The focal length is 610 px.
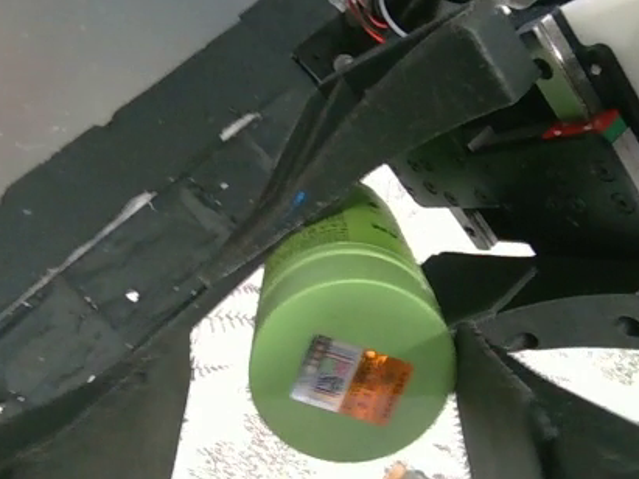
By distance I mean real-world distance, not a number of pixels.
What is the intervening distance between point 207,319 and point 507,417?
11.20 inches

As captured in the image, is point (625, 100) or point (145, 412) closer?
point (145, 412)

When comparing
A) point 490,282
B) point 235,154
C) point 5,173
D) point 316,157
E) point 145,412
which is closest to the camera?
point 145,412

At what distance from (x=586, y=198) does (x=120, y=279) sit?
27.8cm

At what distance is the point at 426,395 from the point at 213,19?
346 millimetres

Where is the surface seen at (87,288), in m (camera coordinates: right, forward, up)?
(-0.134, 0.353, -0.029)

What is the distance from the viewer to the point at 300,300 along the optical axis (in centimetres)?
13.4

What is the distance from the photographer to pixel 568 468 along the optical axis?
0.246 ft

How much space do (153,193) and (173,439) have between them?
0.27 metres

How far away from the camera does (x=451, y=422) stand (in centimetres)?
39.4

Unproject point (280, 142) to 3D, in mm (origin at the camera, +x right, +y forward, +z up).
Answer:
(-26, 409, 64)

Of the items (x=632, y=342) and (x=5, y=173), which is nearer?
(x=632, y=342)

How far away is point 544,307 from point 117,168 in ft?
0.93

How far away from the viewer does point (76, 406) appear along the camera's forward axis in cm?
9.5

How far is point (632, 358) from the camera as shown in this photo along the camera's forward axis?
1.464 ft

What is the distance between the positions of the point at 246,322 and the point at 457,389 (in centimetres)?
24.6

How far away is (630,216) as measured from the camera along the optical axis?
14.9 centimetres

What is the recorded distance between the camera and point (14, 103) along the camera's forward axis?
36.7cm

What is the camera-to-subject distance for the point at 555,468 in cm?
7.9

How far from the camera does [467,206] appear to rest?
0.20 meters

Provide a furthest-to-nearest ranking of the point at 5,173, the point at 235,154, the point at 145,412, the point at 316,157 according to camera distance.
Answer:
the point at 235,154 → the point at 5,173 → the point at 316,157 → the point at 145,412

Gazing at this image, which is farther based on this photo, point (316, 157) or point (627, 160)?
point (316, 157)

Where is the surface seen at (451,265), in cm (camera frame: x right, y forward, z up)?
(4.7, 21.9, -0.9)
